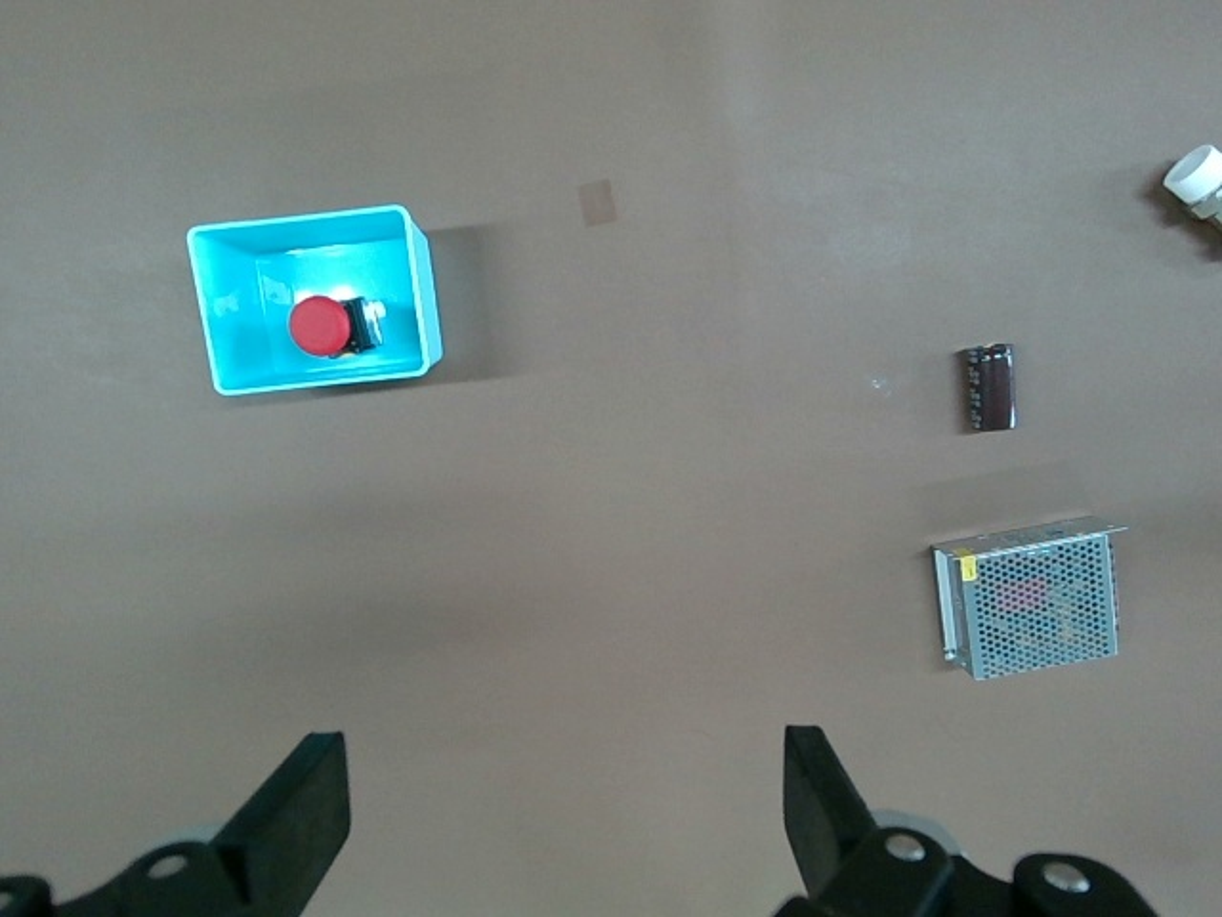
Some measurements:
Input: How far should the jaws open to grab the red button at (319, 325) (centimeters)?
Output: about 3.8cm
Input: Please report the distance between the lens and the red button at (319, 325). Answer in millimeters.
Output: about 468mm
